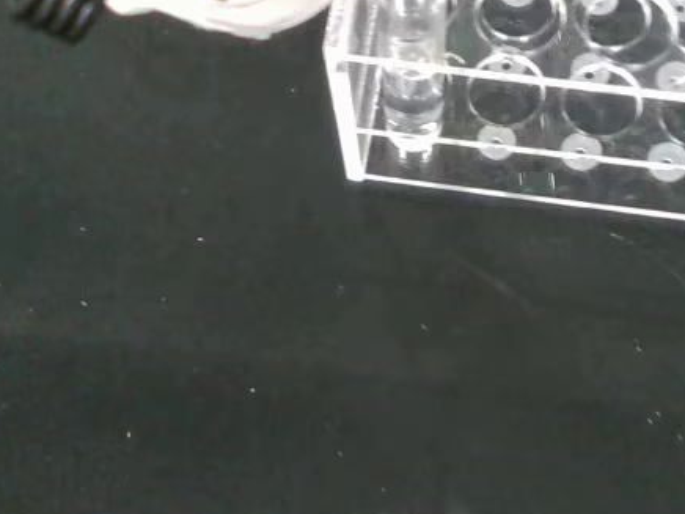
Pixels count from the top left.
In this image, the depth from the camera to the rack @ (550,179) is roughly 28 cm.
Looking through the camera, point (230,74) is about 29 cm away.
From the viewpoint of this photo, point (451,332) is 26 cm away.
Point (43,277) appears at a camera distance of 28 cm.
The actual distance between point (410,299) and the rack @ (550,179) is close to 5 cm.
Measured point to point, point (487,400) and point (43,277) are 13 cm apart.
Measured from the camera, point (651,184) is 27 cm away.
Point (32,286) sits 28 cm from the camera.
